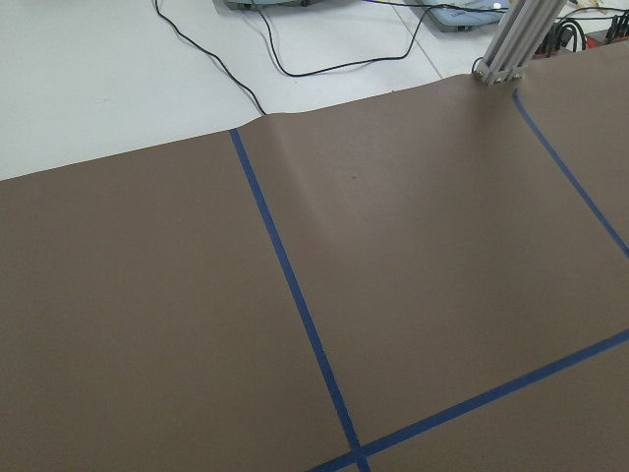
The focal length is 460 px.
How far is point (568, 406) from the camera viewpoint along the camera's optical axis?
457 millimetres

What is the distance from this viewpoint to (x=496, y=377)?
1.524 feet

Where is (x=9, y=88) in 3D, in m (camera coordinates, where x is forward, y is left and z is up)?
(0.697, 0.469, 0.230)

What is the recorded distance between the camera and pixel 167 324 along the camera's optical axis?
45.6cm

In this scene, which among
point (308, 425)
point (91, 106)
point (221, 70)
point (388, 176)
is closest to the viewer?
point (308, 425)

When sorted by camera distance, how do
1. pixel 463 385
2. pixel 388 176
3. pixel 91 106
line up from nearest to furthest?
1. pixel 463 385
2. pixel 388 176
3. pixel 91 106

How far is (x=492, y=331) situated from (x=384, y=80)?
49.2 centimetres

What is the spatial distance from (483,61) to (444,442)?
0.500 meters

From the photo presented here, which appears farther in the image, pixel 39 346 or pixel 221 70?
pixel 221 70

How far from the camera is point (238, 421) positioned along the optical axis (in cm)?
42.1

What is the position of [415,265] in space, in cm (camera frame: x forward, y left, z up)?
(51.4, -11.3, -2.9)

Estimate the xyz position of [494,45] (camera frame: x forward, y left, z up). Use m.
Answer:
(0.613, -0.241, 0.259)

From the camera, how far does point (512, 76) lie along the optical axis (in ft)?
2.150

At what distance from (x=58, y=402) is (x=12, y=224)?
202 millimetres

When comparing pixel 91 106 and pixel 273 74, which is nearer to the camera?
pixel 91 106

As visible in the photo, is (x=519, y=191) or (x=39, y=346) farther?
(x=519, y=191)

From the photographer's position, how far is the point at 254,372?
443 mm

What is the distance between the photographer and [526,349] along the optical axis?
1.578 feet

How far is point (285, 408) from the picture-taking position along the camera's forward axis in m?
0.430

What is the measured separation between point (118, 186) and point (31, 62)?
37.9 cm

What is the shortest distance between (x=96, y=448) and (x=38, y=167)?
417 mm

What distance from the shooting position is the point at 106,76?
28.76 inches

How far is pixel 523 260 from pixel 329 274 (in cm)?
22.9
